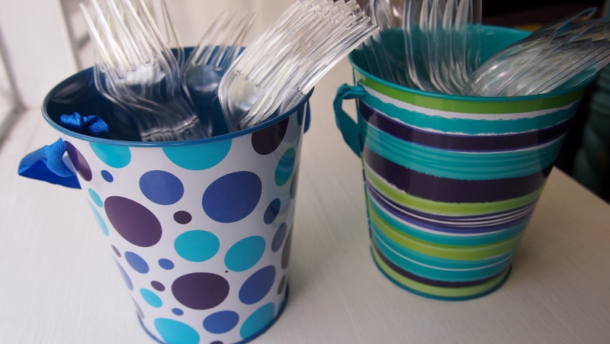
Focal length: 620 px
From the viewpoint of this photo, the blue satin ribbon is 27.1 centimetres away.
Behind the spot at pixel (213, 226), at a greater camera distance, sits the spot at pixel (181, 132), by 6.0 centimetres.
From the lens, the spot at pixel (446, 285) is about 33.5 centimetres away.
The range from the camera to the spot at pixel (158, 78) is 31.8 centimetres.
